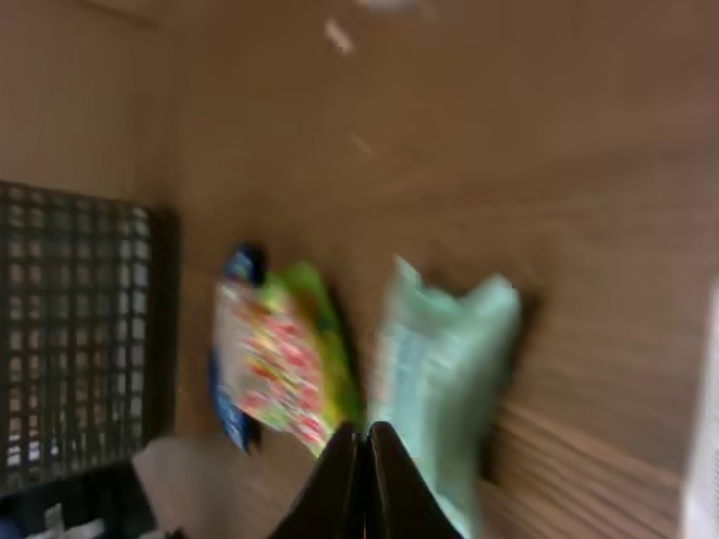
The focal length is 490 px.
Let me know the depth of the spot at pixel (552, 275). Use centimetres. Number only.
20.5
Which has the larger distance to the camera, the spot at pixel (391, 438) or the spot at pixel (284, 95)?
spot at pixel (284, 95)
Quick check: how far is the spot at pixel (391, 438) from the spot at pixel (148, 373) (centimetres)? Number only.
66.3
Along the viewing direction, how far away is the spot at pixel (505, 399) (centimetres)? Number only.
22.5
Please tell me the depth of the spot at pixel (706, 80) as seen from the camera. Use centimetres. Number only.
16.0
